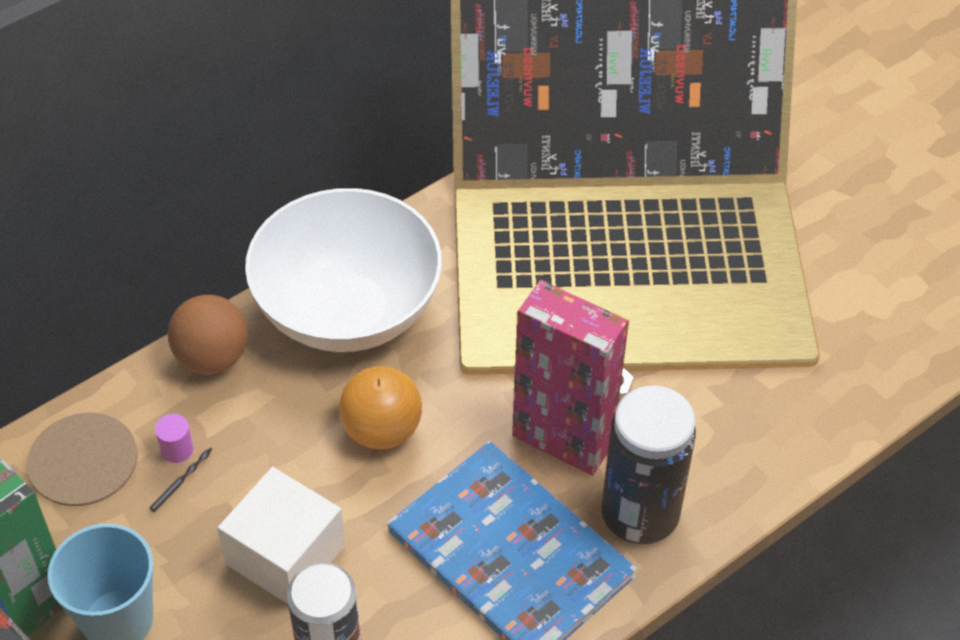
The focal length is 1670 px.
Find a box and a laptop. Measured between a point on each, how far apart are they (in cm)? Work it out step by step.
Box: pixel (280, 532), depth ≈ 139.2 cm
Laptop: pixel (629, 176), depth ≈ 169.8 cm
Difference in the image plane ≈ 45.3 cm
Depth difference = 169.8 − 139.2 = 30.6 cm
Total distance = √(difference in the image plane² + depth difference²) = √(45.3² + 30.6²) = 54.7 cm
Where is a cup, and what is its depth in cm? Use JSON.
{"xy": [105, 582], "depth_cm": 141.2}
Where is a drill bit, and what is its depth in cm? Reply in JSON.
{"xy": [178, 482], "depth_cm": 148.7}
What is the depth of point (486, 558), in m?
1.433
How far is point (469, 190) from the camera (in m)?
1.697
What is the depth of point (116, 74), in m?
1.639
